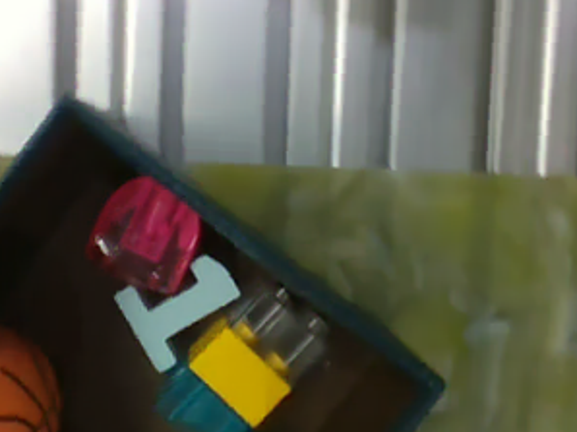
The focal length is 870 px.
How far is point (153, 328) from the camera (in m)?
0.310
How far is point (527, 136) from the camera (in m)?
0.333
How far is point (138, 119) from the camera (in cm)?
32.6
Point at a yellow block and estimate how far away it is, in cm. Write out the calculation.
Location: (227, 363)
Opposite edges: (207, 346), (272, 408)
Size in the image = √((272 - 207)² + (408 - 346)²) = 90 px
True size ≈ 3.0 cm
Depth = focal length × true size / size in the image = 870 × 3.0 / 90 = 29.0 cm
